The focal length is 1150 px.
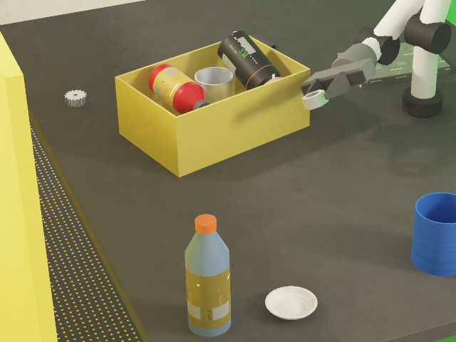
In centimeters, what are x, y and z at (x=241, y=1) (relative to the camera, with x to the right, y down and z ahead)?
(3.1, -39.9, 269.7)

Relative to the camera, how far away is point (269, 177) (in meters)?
2.030

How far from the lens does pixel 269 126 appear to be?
83.44 inches

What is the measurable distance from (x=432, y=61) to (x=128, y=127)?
58.0cm

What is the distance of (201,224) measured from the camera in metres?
1.584

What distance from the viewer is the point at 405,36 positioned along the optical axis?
214.9 centimetres

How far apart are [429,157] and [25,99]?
3.347ft

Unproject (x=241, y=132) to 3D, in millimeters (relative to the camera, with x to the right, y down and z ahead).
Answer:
(24, -69, 2082)

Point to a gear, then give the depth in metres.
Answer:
(75, 98), 2.264 metres

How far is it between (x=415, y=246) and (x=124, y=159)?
1.932 ft

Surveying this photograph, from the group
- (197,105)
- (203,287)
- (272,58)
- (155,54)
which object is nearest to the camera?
(203,287)

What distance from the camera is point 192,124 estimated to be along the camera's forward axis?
2.001 metres

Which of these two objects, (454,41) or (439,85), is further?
(454,41)

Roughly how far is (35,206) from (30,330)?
0.243 metres

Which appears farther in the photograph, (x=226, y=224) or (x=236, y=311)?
(x=226, y=224)

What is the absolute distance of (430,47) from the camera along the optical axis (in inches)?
83.24

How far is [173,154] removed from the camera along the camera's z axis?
2.023 meters

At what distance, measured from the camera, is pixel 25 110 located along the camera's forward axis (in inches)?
49.02

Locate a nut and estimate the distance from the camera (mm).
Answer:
[314, 100], 1964 mm
